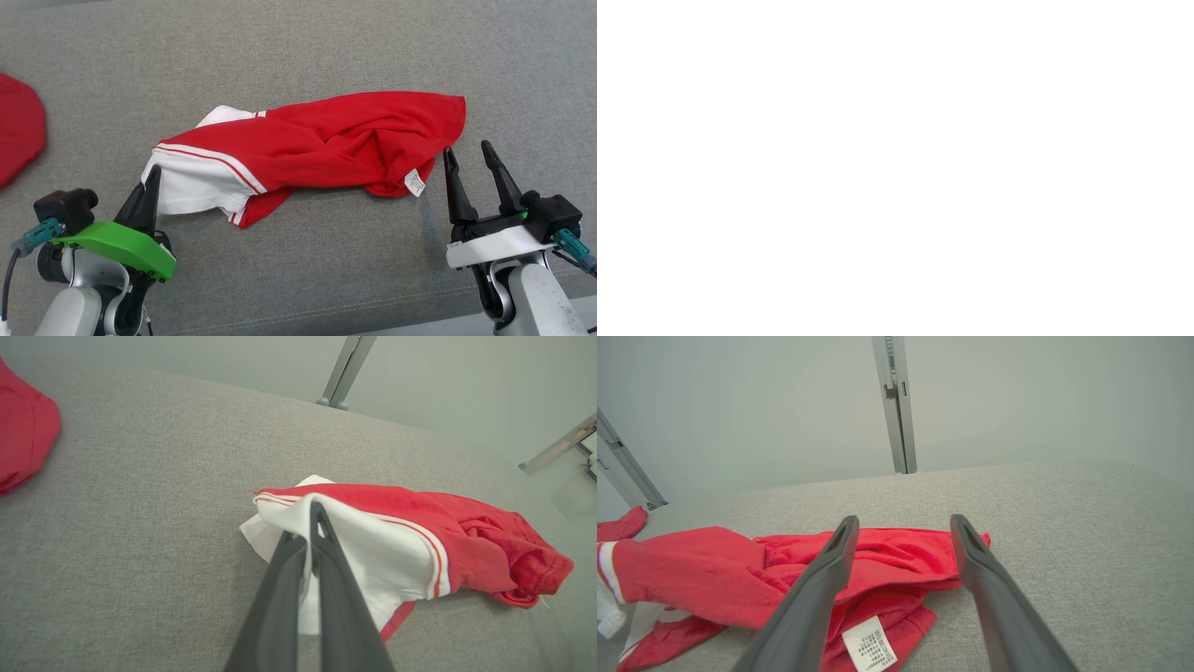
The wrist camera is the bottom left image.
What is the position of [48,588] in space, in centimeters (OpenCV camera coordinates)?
(-16.1, 5.9, 13.7)

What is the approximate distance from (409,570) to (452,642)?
137mm

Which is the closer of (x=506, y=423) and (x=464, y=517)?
(x=464, y=517)

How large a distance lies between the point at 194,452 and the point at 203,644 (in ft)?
0.57

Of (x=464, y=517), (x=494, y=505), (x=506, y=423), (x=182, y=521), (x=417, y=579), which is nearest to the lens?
(x=417, y=579)

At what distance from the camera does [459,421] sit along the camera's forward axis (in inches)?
32.68

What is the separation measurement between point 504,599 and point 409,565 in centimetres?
18.9

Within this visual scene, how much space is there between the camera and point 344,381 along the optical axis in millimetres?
662

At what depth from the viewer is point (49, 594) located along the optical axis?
0.14m

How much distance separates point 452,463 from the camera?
1.353ft

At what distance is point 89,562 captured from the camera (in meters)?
0.15

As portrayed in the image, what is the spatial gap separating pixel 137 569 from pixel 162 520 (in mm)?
41

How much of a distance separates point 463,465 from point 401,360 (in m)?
0.38

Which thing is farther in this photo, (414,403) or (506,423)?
(506,423)

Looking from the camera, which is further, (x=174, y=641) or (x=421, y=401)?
(x=421, y=401)

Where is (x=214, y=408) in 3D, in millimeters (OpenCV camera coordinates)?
(-109, -114, 293)

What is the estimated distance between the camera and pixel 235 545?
0.19m

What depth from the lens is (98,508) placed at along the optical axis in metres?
0.17

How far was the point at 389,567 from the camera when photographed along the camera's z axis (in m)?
0.14

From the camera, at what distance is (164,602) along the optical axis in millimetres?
153

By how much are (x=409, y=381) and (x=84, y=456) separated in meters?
0.78

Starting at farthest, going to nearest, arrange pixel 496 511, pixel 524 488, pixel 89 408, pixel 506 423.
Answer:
pixel 506 423 > pixel 524 488 > pixel 496 511 > pixel 89 408

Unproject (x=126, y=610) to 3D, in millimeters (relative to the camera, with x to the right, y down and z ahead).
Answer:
(-112, 74, 145)
